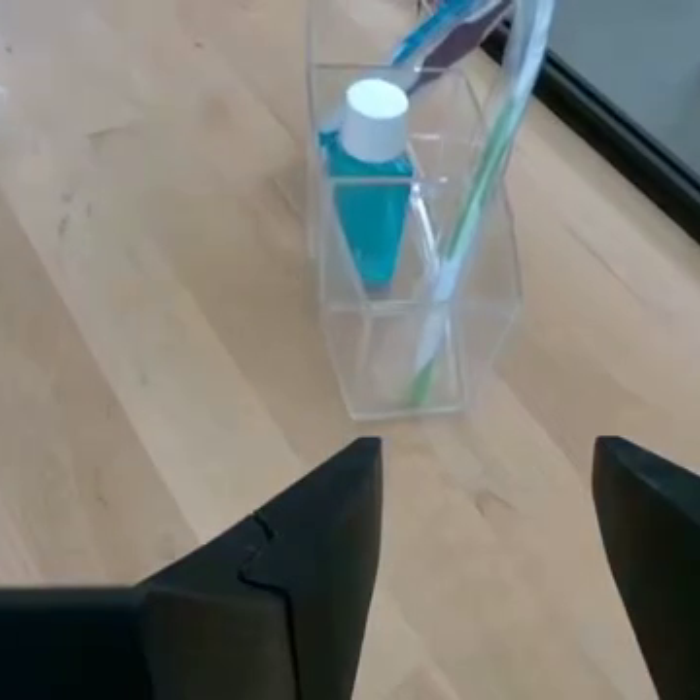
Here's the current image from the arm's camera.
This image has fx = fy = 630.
* **the white cap at (376, 121) left-right relation to gripper:** Left.
* **TCP to the green toothbrush at (471, 214) along tool axis:** 131 mm.
* **forward end effector travel left to the white cap at (376, 121):** 139 mm.
